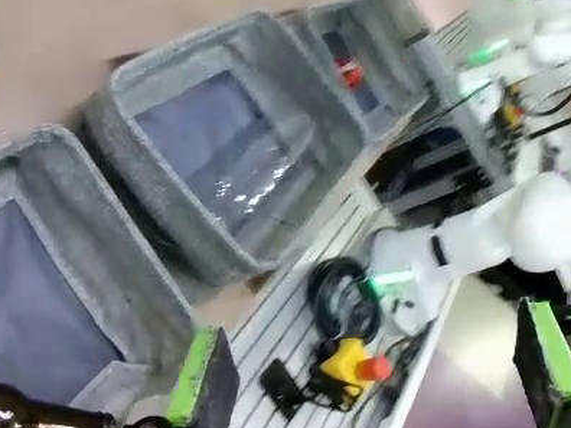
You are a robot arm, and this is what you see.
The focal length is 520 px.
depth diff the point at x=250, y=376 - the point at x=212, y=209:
6.0in
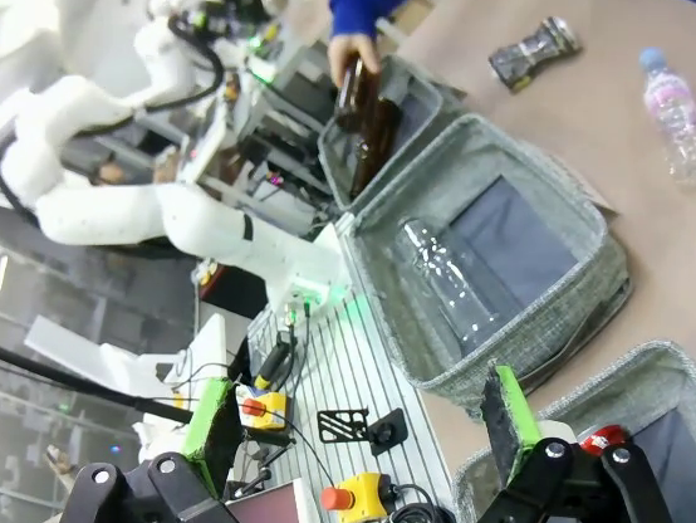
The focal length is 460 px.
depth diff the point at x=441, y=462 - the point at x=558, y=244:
6.9in
